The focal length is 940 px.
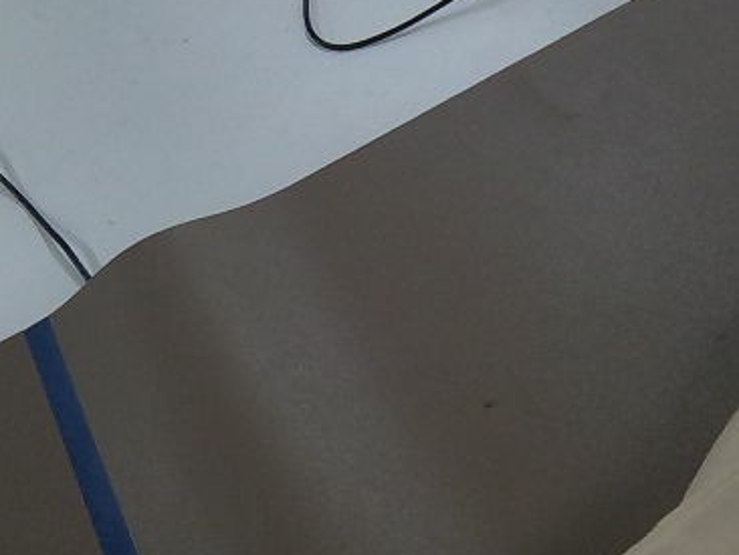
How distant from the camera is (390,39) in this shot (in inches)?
21.10

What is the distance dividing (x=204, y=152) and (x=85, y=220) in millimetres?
74

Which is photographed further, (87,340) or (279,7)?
(279,7)

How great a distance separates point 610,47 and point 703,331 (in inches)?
4.88

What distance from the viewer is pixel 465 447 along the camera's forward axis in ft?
0.91

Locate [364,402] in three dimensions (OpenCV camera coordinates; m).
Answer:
(-0.002, 0.039, 0.292)

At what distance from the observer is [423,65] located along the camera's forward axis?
52.0 centimetres

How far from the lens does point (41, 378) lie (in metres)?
0.32

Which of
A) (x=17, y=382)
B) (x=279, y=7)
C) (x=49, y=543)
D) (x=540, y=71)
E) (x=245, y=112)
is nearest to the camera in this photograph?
(x=49, y=543)

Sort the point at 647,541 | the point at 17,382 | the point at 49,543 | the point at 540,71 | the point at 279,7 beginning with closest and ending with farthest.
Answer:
1. the point at 647,541
2. the point at 49,543
3. the point at 17,382
4. the point at 540,71
5. the point at 279,7

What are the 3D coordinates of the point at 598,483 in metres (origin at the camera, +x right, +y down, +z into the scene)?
(0.065, 0.058, 0.263)

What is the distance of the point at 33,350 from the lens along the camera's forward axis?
330 mm

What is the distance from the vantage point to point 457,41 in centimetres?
52.4

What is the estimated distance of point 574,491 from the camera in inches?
10.38

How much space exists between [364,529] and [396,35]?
0.34m

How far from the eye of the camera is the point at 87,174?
0.53m

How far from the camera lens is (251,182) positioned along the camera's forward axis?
1.631 ft

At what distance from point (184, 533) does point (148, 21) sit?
0.40 meters

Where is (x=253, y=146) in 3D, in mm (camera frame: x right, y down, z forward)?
(-63, -70, 512)

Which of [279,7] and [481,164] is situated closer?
[481,164]

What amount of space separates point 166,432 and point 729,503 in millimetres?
170

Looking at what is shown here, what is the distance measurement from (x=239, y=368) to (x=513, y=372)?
9.0 cm

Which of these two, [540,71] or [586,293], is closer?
[586,293]
